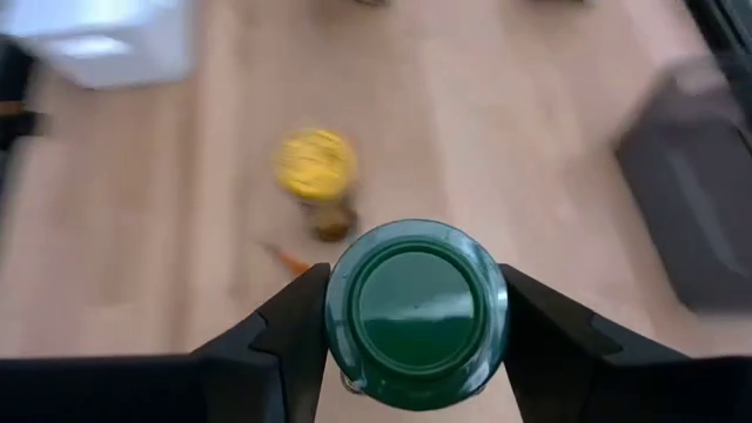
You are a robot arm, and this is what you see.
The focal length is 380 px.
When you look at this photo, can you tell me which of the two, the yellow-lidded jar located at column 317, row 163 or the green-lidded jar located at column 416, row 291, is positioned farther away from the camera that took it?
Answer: I'd go with the yellow-lidded jar.
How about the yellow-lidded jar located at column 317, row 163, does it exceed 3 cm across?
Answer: Yes
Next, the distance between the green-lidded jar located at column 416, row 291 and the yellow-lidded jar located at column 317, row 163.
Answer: They're about 17.2 cm apart.
